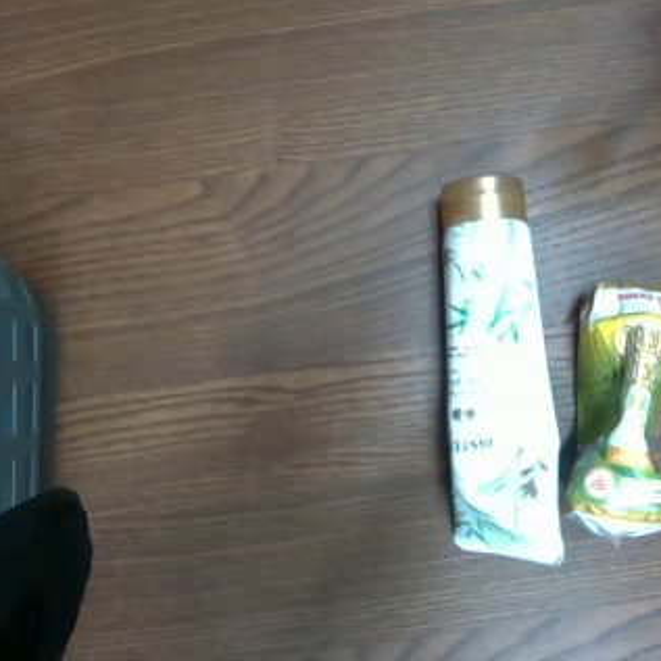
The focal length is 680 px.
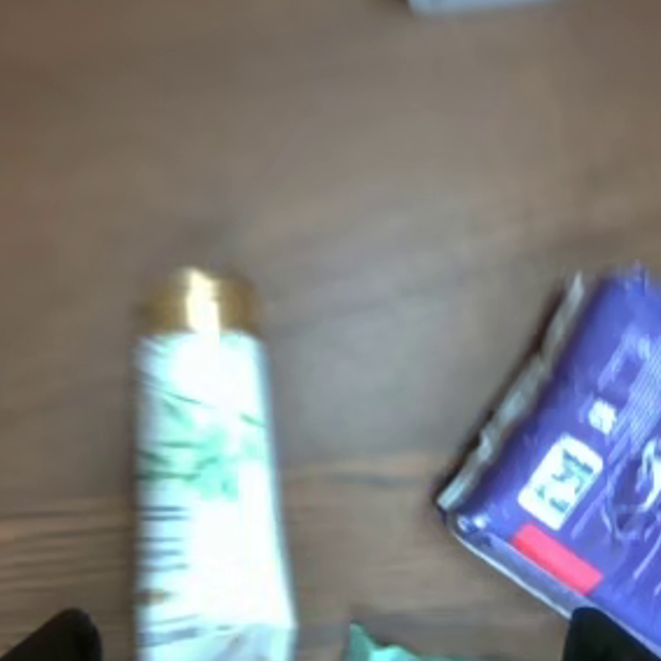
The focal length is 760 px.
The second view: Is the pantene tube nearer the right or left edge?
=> left
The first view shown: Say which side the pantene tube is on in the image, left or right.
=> right
